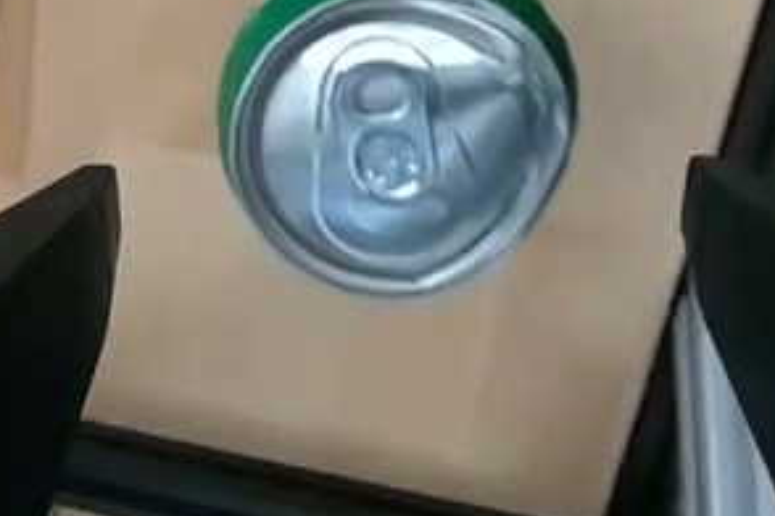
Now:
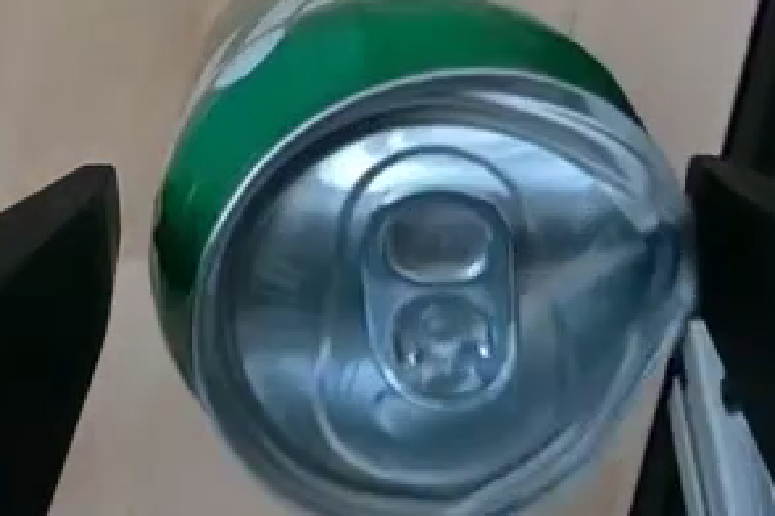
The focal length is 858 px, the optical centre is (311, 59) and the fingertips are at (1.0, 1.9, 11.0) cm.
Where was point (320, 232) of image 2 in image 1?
[308, 93]
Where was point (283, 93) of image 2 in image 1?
[288, 5]
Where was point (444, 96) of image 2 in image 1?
[386, 3]
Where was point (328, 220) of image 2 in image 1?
[312, 85]
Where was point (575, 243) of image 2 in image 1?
[468, 94]
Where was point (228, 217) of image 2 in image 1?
[250, 84]
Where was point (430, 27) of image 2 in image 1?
out of view
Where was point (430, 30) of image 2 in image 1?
out of view
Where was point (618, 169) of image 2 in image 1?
[496, 47]
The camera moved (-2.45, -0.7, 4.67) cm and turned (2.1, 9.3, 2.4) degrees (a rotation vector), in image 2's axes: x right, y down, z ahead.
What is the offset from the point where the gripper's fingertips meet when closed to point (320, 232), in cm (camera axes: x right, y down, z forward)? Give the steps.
Match in image 1: (308, 93)
Lens distortion: small
Without the rotation = (308, 93) rotated by (-2.1, -9.3, -2.4) degrees = (169, 128)
Parallax in x = 169 − 320 = -151 px
Pixels from centre = 169 − 311 = -142 px
Depth = (focal length × move right − pixels from centre × move ahead) / parallax = (858 × (-2.45) − (-142) × 4.67) / (-151) = (-2102.1 − (-663.14)) / (-151) = -1438.96 / (-151) = 9.5 cm
Right of the camera = (x − centre x) × depth / focal length = (320 − 311) × 9.5 / 858 = 0.1 cm
Down from the camera = (y − centre y) × depth / focal length = (232 − 59) × 9.5 / 858 = 1.9 cm
From the fingertips = (right, down, depth) − fingertips = (0.1, 1.9, 9.5) − (1.0, 1.9, 11.0) = (-0.9, 0.0, -1.5) cm
Between the fingers? yes
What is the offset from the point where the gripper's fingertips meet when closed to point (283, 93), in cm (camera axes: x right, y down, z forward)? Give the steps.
Match in image 1: (288, 5)
Lens distortion: small
Without the rotation = (288, 5) rotated by (-2.1, -9.3, -2.4) degrees = (145, 40)
Parallax in x = 145 − 283 = -138 px
Pixels from centre = 145 − 311 = -166 px
Depth = (focal length × move right − pixels from centre × move ahead) / parallax = (858 × (-2.45) − (-166) × 4.67) / (-138) = (-2102.1 − (-775.22)) / (-138) = -1326.88 / (-138) = 9.6 cm
Right of the camera = (x − centre x) × depth / focal length = (283 − 311) × 9.6 / 858 = -0.3 cm
Down from the camera = (y − centre y) × depth / focal length = (93 − 59) × 9.6 / 858 = 0.4 cm
From the fingertips = (right, down, depth) − fingertips = (-0.3, 0.4, 9.6) − (1.0, 1.9, 11.0) = (-1.3, -1.5, -1.4) cm
Between the fingers? no
